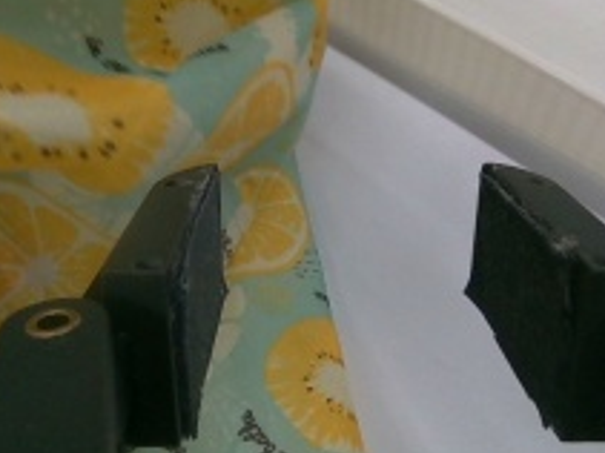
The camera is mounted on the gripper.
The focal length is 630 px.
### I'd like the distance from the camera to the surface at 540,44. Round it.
~10 in.

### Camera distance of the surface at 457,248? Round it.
~9 in.

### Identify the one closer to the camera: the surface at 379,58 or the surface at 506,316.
The surface at 506,316.

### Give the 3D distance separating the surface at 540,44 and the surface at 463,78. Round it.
~2 in.

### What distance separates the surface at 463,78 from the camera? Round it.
~10 in.

